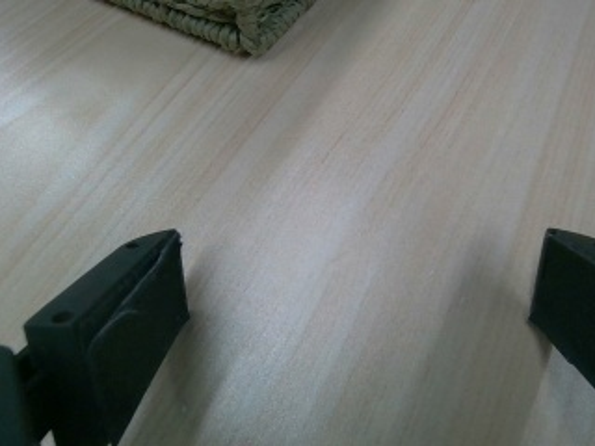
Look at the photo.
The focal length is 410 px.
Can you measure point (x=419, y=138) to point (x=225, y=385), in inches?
3.5

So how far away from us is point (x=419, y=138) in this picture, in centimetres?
12.5

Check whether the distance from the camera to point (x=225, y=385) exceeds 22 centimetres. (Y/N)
N

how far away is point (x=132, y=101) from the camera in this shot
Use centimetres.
13.4

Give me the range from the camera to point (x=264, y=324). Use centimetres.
10.0

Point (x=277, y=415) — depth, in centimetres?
9.1

